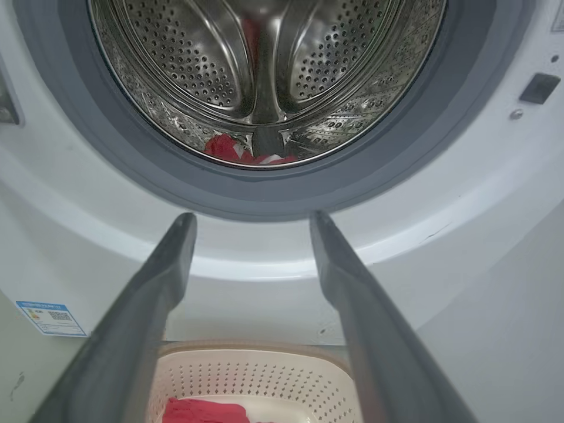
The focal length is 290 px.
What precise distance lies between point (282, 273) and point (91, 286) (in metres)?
0.24

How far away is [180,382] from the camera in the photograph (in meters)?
0.40

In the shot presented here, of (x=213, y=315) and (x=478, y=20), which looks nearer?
(x=478, y=20)

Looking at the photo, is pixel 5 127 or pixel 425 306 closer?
pixel 5 127

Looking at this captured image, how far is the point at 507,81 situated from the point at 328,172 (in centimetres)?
16.4

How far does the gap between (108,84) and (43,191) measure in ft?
0.39

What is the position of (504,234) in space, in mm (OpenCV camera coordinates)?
(238, 25, 322)

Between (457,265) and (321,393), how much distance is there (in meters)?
0.25

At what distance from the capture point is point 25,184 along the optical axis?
0.785ft

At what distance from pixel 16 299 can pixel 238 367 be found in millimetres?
313

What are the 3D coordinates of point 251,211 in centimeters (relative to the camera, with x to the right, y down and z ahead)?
(-3.1, 0.0, 29.7)

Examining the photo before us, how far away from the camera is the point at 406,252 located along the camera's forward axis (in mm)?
328

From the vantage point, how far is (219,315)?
1.329 feet

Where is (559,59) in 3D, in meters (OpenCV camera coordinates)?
(0.205, -0.112, 0.213)

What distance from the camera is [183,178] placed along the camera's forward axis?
0.900 ft

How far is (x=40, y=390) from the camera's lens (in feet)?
1.32

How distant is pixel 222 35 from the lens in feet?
1.88

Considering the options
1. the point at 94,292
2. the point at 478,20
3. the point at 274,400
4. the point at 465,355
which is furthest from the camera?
the point at 465,355

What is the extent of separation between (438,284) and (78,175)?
42.8 centimetres

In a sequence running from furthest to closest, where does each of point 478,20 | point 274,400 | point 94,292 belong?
point 274,400, point 94,292, point 478,20

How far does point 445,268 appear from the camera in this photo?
0.36m

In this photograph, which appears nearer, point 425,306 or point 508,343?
point 425,306

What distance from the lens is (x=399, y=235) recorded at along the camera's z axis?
331mm
